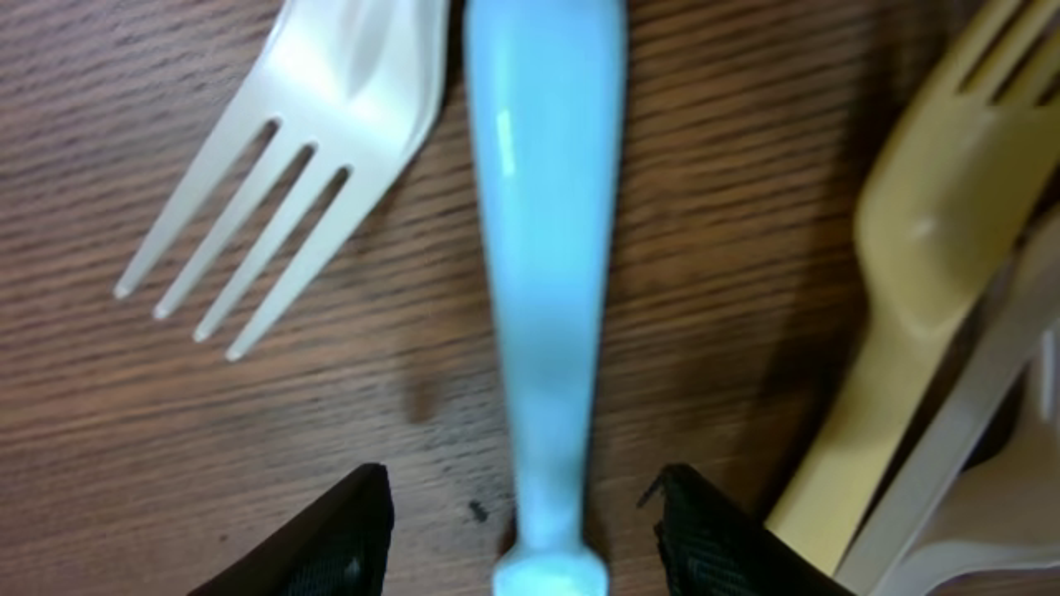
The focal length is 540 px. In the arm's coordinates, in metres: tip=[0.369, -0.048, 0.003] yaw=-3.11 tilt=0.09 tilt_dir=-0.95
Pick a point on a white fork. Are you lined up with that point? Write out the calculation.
White fork: pixel (348, 73)
Going straight down, the gripper lands at: (526, 464)
Gap right in the picture: about -0.028 m
Gap up in the picture: about 0.068 m
Picture right, in the arm's axes = (cos(yaw), sin(yaw)) = (cos(-3.11), sin(-3.11)) = (-1.000, -0.032)
Picture up, in the arm's axes = (-sin(yaw), cos(yaw)) = (0.032, -1.000)
Move = gap right * picture right + gap up * picture up = -0.028 * (-1.000, -0.032) + 0.068 * (0.032, -1.000) = (0.030, -0.067) m
Goal = tip + move = (0.369, -0.048) + (0.030, -0.067) = (0.399, -0.115) m
Length of the move = sqrt(0.030^2 + (-0.067)^2) = 0.073 m
Lined up (within 0.02 m)? 0.073 >= 0.02, so no
